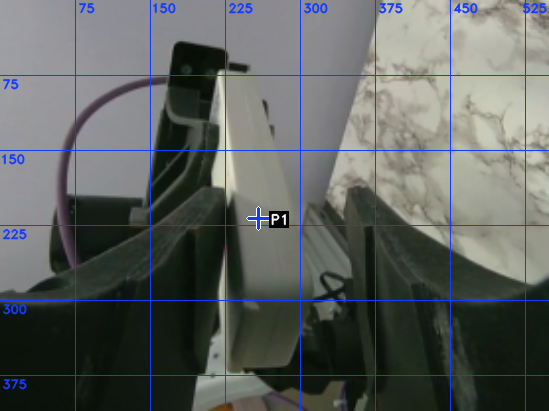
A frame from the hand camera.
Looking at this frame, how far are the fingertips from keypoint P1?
About 0.015 m straight-line.
